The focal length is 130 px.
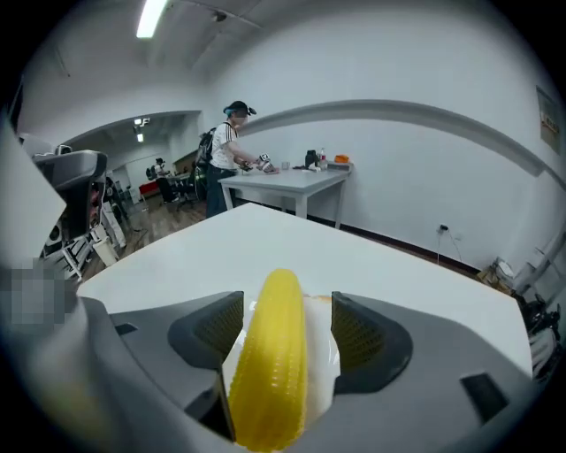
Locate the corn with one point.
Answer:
[273,363]

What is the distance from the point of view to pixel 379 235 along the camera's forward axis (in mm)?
1402

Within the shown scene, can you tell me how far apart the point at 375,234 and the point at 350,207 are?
456 mm

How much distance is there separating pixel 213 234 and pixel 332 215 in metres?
1.590

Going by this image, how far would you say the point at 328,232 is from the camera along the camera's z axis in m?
0.303

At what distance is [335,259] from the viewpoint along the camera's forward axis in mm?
227

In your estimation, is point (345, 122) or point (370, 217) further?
point (370, 217)

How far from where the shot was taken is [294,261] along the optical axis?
0.226 metres

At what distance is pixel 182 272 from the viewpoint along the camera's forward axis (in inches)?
7.91

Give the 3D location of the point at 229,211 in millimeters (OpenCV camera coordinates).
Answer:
(-179, -50, 424)

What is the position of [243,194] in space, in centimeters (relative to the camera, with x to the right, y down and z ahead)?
(-86.2, -70.5, 277.2)

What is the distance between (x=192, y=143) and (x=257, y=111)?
286.0cm

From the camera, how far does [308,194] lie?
0.764m

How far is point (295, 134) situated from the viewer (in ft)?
4.895

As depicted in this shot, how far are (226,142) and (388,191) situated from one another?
1.688m

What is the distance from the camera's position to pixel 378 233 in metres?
1.403

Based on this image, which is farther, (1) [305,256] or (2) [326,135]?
(2) [326,135]

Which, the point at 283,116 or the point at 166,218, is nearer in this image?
the point at 283,116
